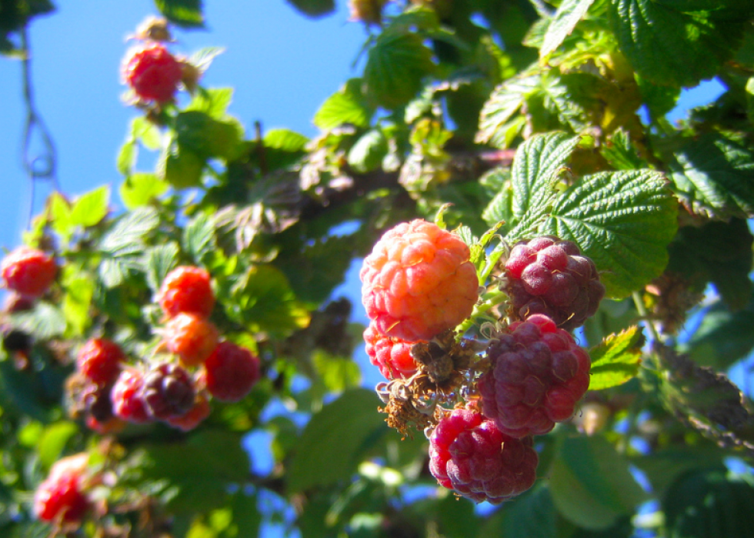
For the cluster of raspberries at (x=513, y=359), the width is 0.04 meters.
The camera depth at the raspberry at (x=418, y=281) is 0.14 meters.
For the dark purple raspberry at (x=533, y=377), the width is 0.02 meters.
The real-world width of the raspberry at (x=418, y=281) is close to 0.02 meters.
The green leaf at (x=618, y=225) and the cluster of raspberries at (x=513, y=359) are 0.04 meters apart.
